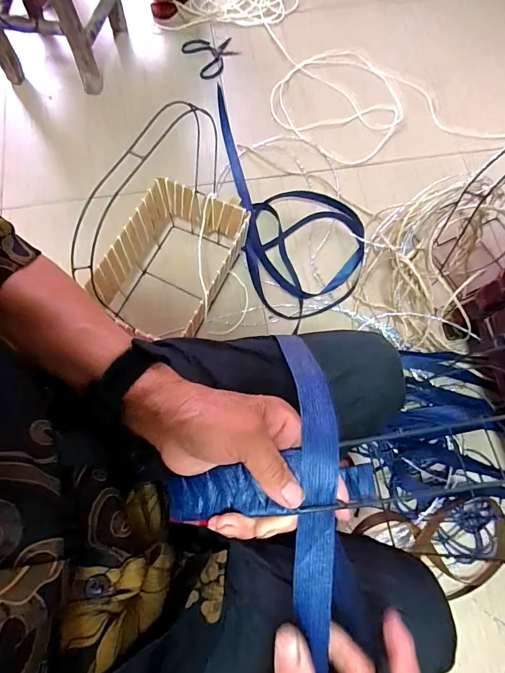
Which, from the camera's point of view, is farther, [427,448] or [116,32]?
[116,32]

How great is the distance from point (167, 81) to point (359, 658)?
146.9 centimetres

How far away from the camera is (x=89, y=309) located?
312 mm

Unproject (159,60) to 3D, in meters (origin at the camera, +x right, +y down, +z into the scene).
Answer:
(-0.284, -0.843, 1.260)

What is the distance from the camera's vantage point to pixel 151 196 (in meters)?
0.906

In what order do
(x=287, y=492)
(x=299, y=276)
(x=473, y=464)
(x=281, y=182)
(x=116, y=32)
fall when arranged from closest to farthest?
(x=287, y=492) → (x=473, y=464) → (x=299, y=276) → (x=281, y=182) → (x=116, y=32)

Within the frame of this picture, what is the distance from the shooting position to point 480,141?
1.126 metres

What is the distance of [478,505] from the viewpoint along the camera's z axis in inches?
31.56

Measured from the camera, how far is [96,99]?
1.374 m

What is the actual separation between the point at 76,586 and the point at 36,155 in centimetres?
173.3

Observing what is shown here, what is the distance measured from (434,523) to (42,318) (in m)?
0.778

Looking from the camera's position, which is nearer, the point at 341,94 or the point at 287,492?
the point at 287,492

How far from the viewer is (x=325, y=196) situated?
1003 millimetres

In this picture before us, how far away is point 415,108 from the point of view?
45.31 inches

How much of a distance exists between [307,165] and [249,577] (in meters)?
0.985

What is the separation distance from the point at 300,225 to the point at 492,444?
65.0cm

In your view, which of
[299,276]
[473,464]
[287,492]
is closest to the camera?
[287,492]

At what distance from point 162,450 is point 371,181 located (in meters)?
1.073

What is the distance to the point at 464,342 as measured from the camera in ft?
2.843

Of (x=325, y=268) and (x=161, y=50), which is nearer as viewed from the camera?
(x=325, y=268)

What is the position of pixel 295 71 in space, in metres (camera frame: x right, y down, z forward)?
(0.119, -0.741, 1.151)

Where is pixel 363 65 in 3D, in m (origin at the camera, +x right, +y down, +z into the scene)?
(0.310, -0.756, 1.148)

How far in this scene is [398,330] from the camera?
2.964 ft
